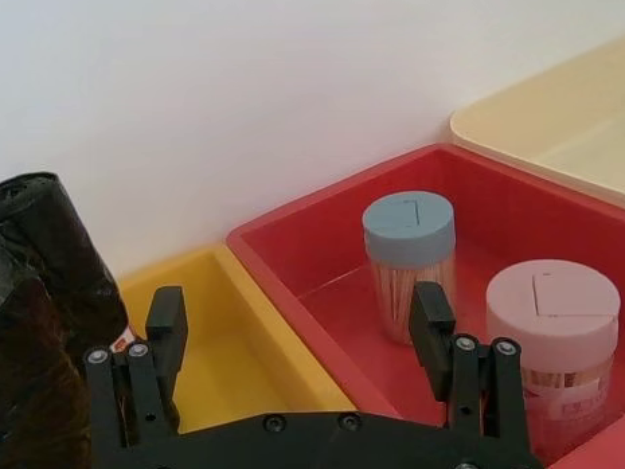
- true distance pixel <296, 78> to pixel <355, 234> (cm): 12.3
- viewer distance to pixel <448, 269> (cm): 31.9
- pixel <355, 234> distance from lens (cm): 40.5
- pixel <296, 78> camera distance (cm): 35.3
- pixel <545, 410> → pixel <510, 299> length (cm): 5.3
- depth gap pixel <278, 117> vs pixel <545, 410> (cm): 11.7
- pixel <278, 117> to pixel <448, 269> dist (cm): 14.7
